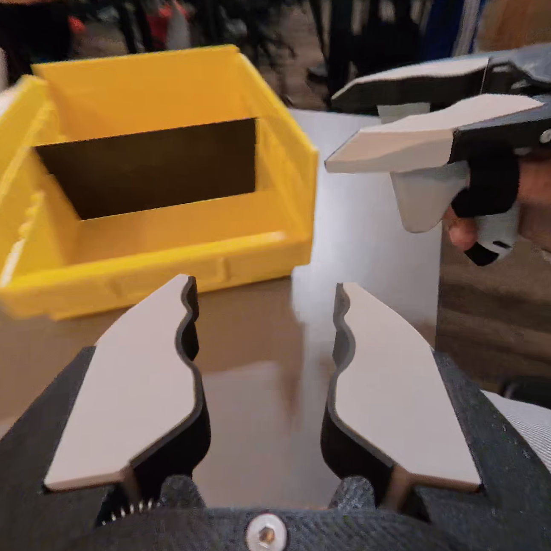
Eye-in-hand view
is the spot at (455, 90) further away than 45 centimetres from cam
No.
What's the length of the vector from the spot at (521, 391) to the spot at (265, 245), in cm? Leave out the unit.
103.1
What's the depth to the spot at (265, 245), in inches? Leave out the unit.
9.3
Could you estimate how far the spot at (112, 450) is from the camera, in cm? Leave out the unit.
6.3
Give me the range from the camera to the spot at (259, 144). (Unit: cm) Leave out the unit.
33.2
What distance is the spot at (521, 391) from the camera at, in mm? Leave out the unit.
927
